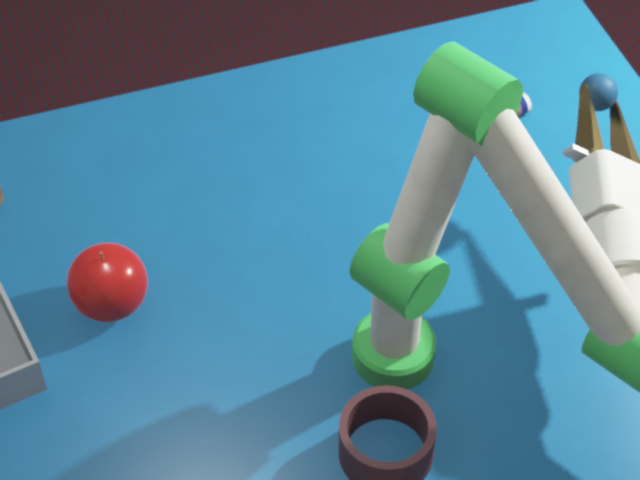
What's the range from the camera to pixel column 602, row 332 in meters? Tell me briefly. Estimated at 1.15 m.
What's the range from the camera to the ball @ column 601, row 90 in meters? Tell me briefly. Estimated at 1.30 m.
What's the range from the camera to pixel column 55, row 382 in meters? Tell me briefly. Estimated at 1.28 m.
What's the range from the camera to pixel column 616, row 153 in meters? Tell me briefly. Estimated at 1.30 m.
